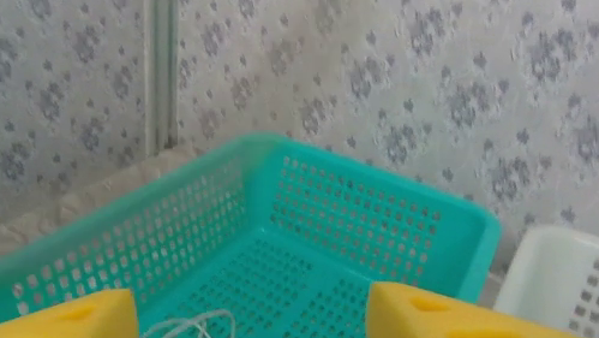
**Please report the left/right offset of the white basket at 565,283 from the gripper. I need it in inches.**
right 10.2 inches

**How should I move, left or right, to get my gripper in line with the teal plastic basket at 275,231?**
right

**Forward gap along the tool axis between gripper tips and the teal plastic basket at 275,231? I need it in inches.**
13.7 inches

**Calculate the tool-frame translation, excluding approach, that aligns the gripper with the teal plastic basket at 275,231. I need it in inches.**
right 1.3 inches / down 9.7 inches

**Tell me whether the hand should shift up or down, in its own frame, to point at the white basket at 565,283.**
down

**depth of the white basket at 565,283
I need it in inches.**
14.9 inches

